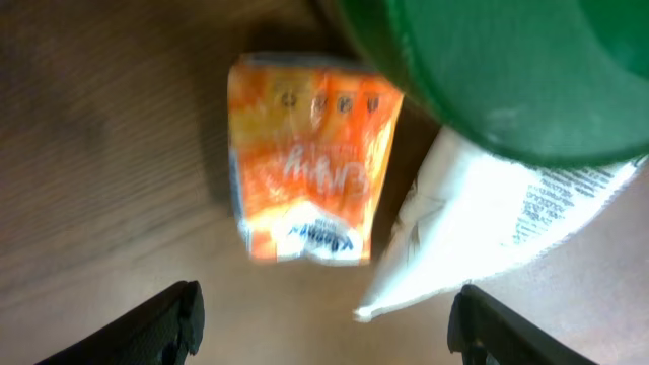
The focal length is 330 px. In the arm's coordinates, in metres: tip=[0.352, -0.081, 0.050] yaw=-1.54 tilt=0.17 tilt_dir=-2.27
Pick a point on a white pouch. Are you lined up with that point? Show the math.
White pouch: at (487, 217)
Where the gripper would land: (309, 226)
Error right in the picture ~ 0.064 m
Error up in the picture ~ 0.005 m
Picture right, in the arm's axes = (cos(yaw), sin(yaw)) = (cos(-1.54), sin(-1.54)) = (0.031, -1.000)
Picture up, in the arm's axes = (-sin(yaw), cos(yaw)) = (1.000, 0.031)
Move = error right * picture right + error up * picture up = 0.064 * (0.031, -1.000) + 0.005 * (1.000, 0.031) = (0.007, -0.064) m
New position = tip + move = (0.352, -0.081) + (0.007, -0.064) = (0.359, -0.145) m
Distance to move = sqrt(0.007**2 + (-0.064)**2) = 0.064 m
Lined up (within 0.02 m)? 0.064 >= 0.02, so no
